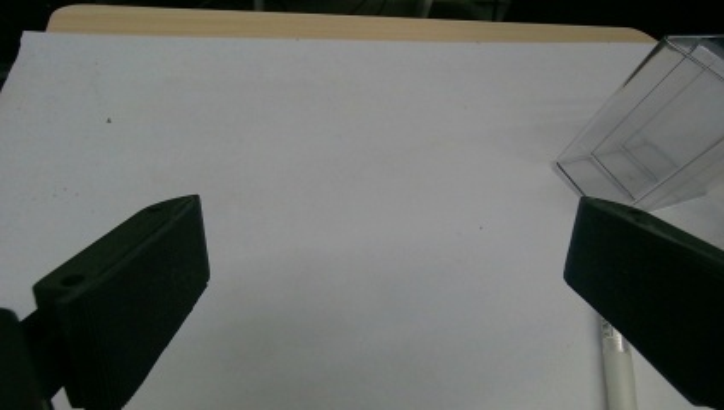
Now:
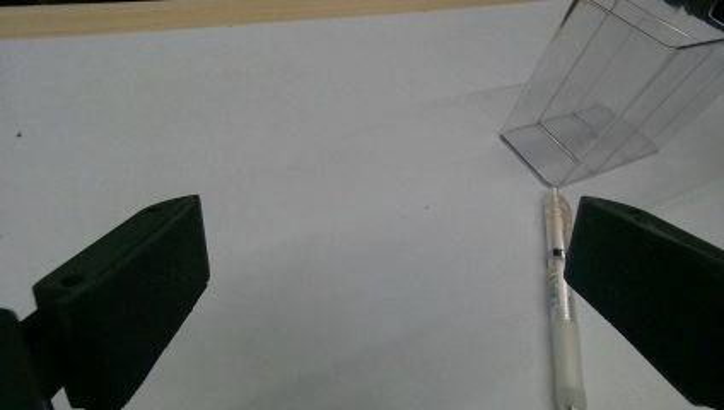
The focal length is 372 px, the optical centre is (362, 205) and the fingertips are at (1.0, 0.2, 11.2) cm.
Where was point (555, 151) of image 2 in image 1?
[609, 183]
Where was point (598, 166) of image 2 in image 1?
[650, 202]
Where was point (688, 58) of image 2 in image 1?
out of view
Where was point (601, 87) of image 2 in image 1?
[654, 130]
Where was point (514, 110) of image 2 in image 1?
[573, 142]
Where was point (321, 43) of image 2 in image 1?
[382, 63]
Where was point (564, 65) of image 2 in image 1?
[629, 104]
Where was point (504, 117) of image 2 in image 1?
[560, 148]
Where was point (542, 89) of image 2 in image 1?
[603, 125]
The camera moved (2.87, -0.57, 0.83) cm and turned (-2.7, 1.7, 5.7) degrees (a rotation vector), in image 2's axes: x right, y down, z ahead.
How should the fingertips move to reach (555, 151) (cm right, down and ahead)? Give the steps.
Same point in image 1: (609, 183)
Lens distortion: small
With the camera's turn undone = (609, 183) rotated by (2.7, -1.7, -5.7) degrees = (590, 142)
Shift in x = 590 - 555 = 35 px
Pixels from centre = 590 - 362 = 228 px
Depth = (focal length * move right - pixels from centre * move ahead) / shift = (372 * 2.87 - 228 * 0.83) / 35 = (1067.64 - 189.24) / 35 = 878.4 / 35 = 25.1 cm
Right of the camera = (x - centre x) * depth / focal length = (555 - 362) * 25.1 / 372 = 13.0 cm
Down from the camera = (y - centre y) * depth / focal length = (151 - 205) * 25.1 / 372 = -3.6 cm
From the fingertips = (right, down, depth) - fingertips = (13.0, -3.6, 25.1) - (1.0, 0.2, 11.2) = (12.0, -3.8, 13.9) cm
Between the fingers? no
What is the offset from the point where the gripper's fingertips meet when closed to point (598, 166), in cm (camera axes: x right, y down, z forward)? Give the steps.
Same point in image 1: (650, 202)
Lens distortion: small
With the camera's turn undone = (650, 202) rotated by (2.7, -1.7, -5.7) degrees = (631, 157)
Shift in x = 631 - 598 = 33 px
Pixels from centre = 631 - 362 = 269 px
Depth = (focal length * move right - pixels from centre * move ahead) / shift = (372 * 2.87 - 269 * 0.83) / 33 = (1067.64 - 223.27) / 33 = 844.37 / 33 = 25.6 cm
Right of the camera ≈ 16.4 cm
Down from the camera ≈ -2.7 cm
From the fingertips = (right, down, depth) - fingertips = (16.4, -2.7, 25.6) - (1.0, 0.2, 11.2) = (15.4, -2.9, 14.4) cm
Between the fingers? no
